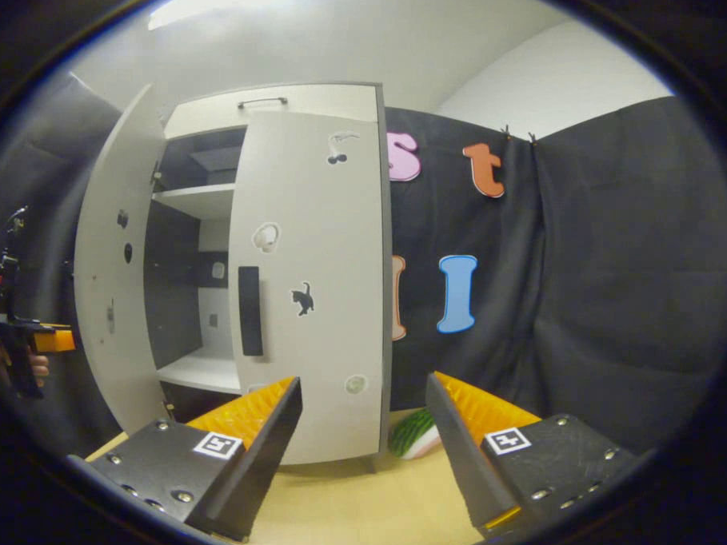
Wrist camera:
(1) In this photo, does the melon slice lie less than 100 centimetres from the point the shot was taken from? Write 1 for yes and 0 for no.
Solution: 1
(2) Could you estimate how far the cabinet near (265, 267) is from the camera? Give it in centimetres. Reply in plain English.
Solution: Roughly 39.4 centimetres.
